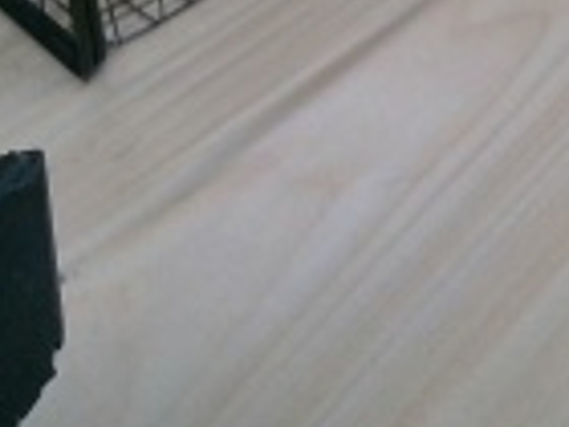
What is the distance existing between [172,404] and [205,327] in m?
0.017

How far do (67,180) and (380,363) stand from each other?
82 mm

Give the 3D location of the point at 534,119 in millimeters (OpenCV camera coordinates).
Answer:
(63, -23, 215)

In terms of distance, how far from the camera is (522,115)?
0.215 metres

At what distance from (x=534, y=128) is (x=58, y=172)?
0.373 ft

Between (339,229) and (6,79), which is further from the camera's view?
(6,79)

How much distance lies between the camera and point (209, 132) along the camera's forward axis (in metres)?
0.214

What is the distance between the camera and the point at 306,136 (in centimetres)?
21.3

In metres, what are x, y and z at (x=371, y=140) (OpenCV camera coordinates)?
(0.021, -0.018, 0.212)

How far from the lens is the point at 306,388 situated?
179 mm

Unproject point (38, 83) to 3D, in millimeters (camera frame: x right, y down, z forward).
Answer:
(-60, -32, 222)

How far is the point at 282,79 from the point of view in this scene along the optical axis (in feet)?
0.730

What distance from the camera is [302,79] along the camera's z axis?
0.223 metres

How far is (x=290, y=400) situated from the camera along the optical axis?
0.178 metres

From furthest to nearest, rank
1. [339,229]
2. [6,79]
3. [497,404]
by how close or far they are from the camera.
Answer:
[6,79] > [339,229] > [497,404]

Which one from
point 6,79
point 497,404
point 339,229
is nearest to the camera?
point 497,404

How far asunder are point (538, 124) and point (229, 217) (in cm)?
8.0

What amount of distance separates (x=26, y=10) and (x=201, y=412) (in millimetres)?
116

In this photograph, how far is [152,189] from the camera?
205 millimetres

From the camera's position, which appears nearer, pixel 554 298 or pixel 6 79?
pixel 554 298

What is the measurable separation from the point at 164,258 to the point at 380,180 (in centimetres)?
5.2

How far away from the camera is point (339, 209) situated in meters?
0.202
